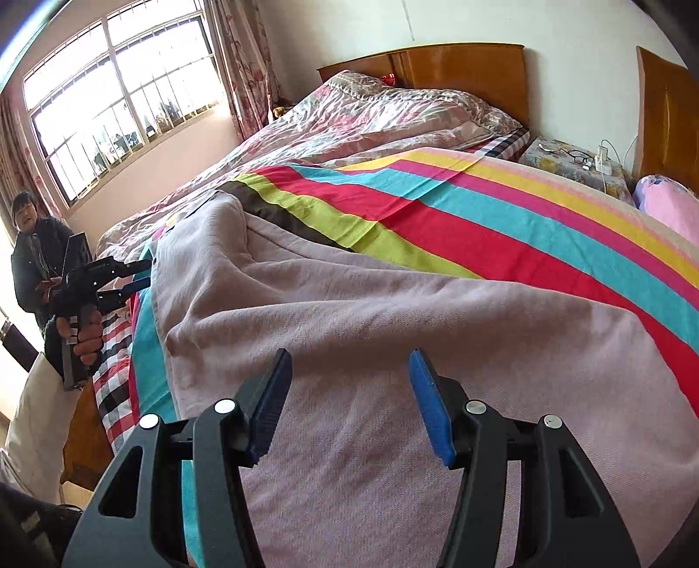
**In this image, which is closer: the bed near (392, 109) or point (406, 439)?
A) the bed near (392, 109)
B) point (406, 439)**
B

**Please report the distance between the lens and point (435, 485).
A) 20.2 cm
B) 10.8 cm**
B

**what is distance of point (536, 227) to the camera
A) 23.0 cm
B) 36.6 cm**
A

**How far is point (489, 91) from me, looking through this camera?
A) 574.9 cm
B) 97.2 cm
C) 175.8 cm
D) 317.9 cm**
B

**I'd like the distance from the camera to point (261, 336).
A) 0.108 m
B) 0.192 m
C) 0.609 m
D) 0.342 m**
B

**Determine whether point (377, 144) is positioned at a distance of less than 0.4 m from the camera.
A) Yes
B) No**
B

